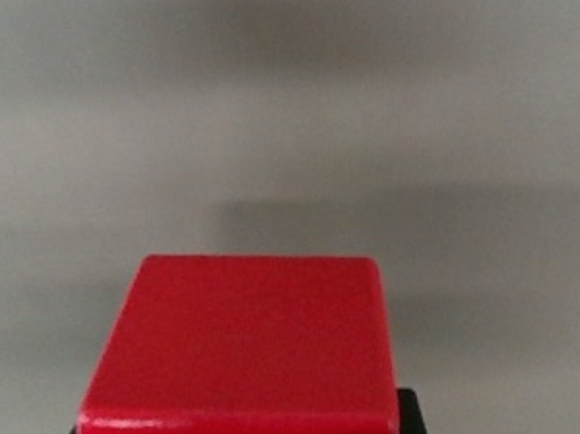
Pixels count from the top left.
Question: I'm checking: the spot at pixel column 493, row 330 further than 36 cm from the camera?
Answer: no

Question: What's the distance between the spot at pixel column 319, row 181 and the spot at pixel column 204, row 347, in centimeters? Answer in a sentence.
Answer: The distance separating the spot at pixel column 319, row 181 and the spot at pixel column 204, row 347 is roughly 7.9 cm.

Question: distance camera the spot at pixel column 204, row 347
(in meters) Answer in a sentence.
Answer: The spot at pixel column 204, row 347 has a depth from the camera of 0.128 m.

